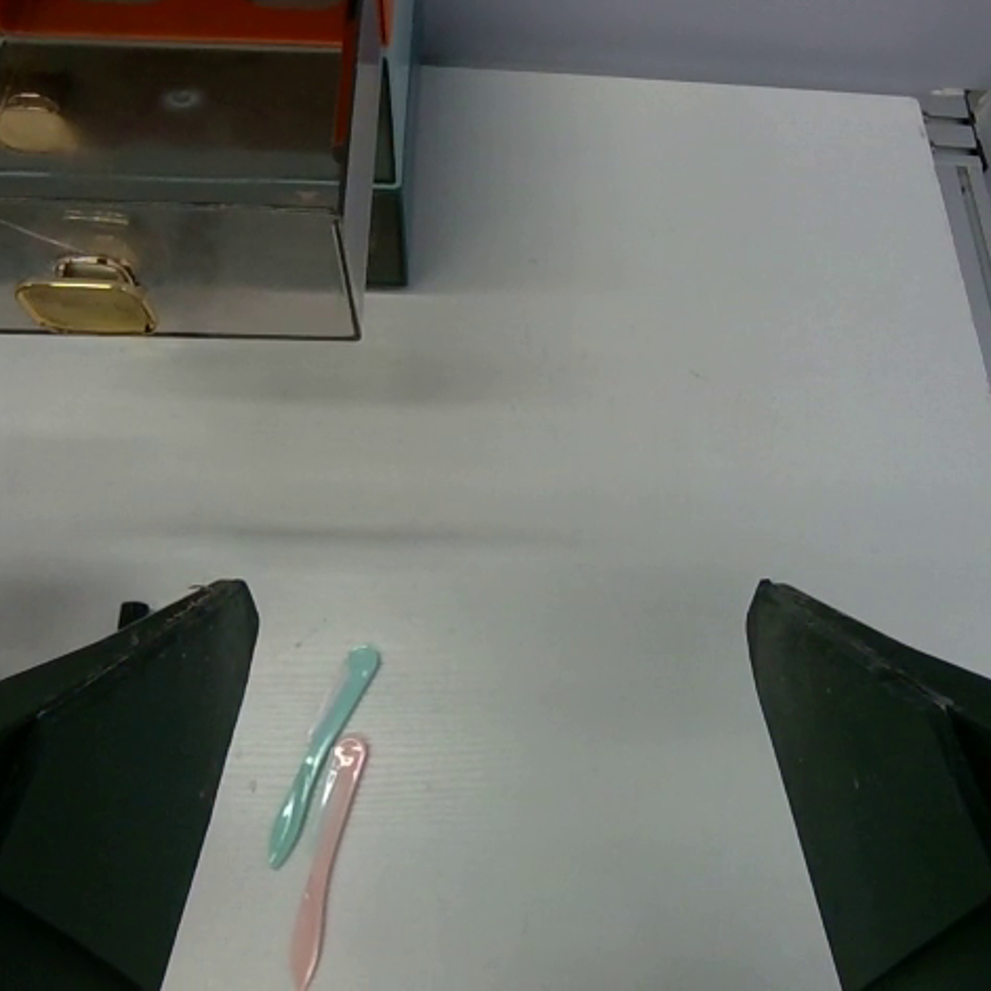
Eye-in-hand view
In OpenGL-style texture coordinates with v = 0 at the bottom of the image, which has the smaller v, the gold knob or the pink stick near (327,855)? the pink stick
If a hook dragged the pink stick near (327,855) horizontally until it lined up with the picture's centre, would it move left or right? right
If the aim is to nudge the mint stick near (310,769) so it ends up further from the gold knob, should the gripper contact the mint stick near (310,769) on its right or left side from the camera's perspective? left
If the gold knob were shoved sideways into the mint stick near (310,769), which side of the gold knob would take the hit, right or left, as the camera sees it? right
Turn the image a quarter turn anticlockwise: which of the gold knob or the mint stick near (310,769) is then nearer the left-hand edge? the gold knob
